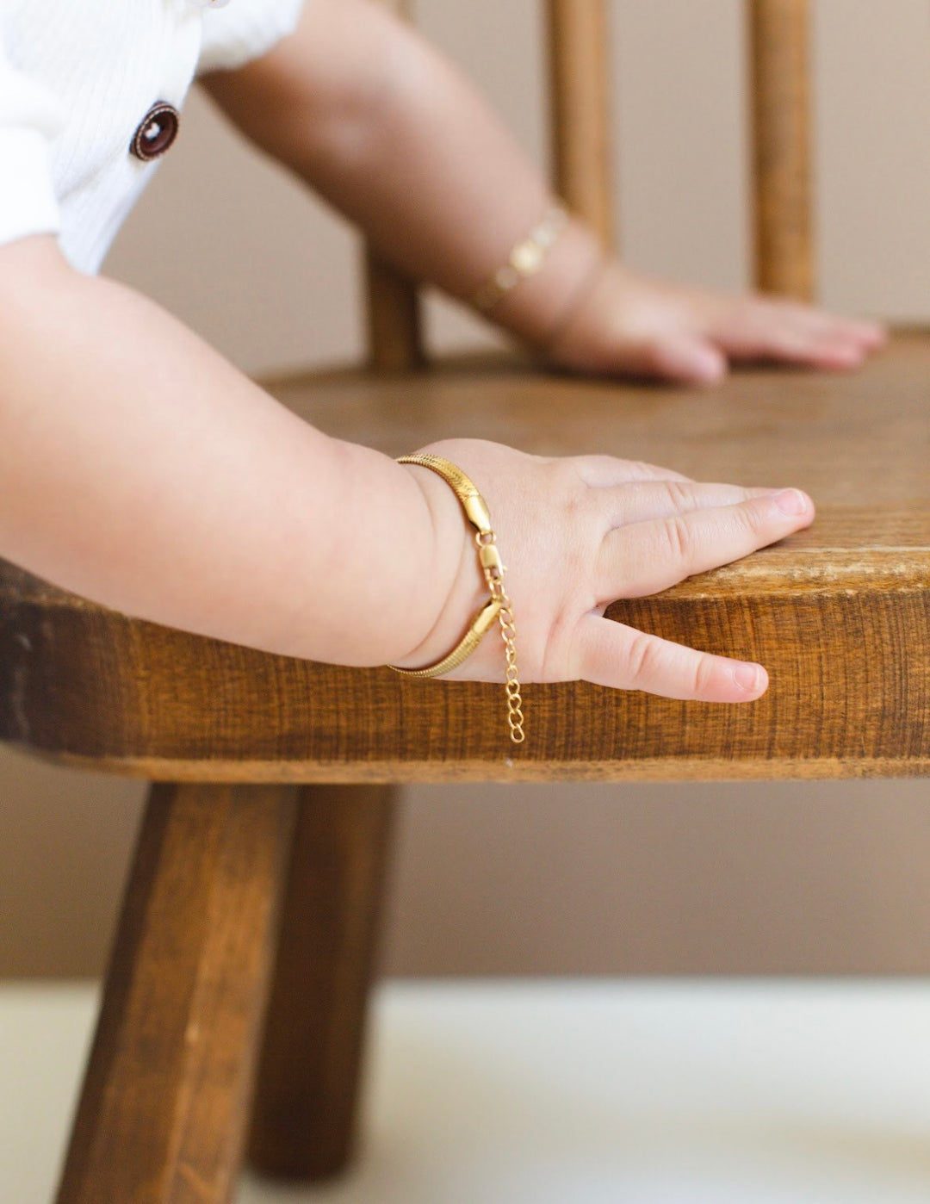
**I'm about to grab the wooden table leg at (321, 985). How wide is it (m)? Roughly is fine.**
Roughly 0.03 m

**In three-dimensional space, how far apart are the wooden table leg at (321, 985) and the gold chain bracelet at (494, 586) (m)? Roughly is fine.**
Roughly 0.36 m

**Need the closer of the wooden table leg at (321, 985) and the gold chain bracelet at (494, 586) to the camera.**
The gold chain bracelet

